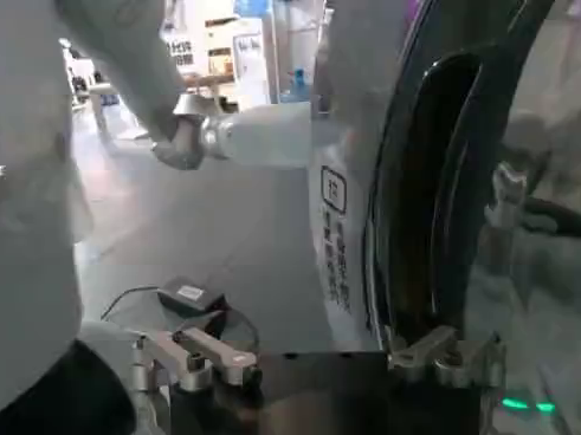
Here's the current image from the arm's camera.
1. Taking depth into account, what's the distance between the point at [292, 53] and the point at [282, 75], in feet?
0.7 ft.
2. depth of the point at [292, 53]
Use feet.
12.8 ft.
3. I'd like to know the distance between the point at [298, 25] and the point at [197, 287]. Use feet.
10.9 ft.
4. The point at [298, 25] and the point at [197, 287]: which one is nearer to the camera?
The point at [197, 287].
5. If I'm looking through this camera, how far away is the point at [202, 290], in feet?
3.9 ft.
